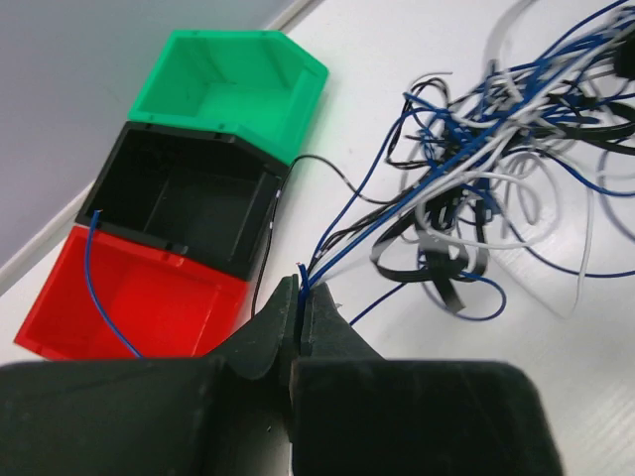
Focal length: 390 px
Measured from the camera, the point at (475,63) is 15.6 inches away.
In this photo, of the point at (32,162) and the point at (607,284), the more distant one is the point at (32,162).
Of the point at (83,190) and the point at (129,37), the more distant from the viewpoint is the point at (83,190).
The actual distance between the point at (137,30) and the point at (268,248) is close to 11.1 inches.
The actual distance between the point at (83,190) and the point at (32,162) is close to 2.8 inches.
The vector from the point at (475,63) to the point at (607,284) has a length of 9.7 inches.
